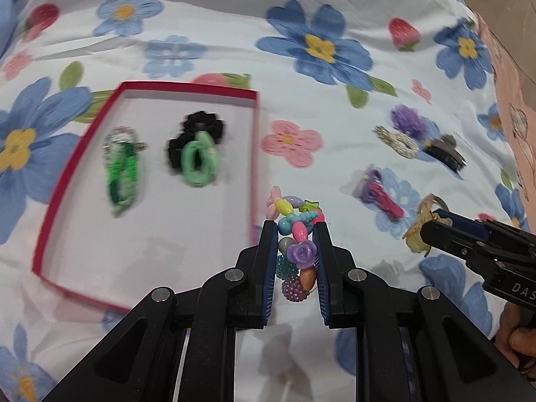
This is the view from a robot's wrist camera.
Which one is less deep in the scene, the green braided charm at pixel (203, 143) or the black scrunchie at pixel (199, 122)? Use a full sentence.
In the comparison between the green braided charm at pixel (203, 143) and the black scrunchie at pixel (199, 122), the closer to the camera is the green braided charm.
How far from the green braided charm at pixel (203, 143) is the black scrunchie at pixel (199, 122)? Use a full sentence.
The Euclidean distance from the black scrunchie at pixel (199, 122) to the green braided charm at pixel (203, 143) measures 5.7 centimeters.
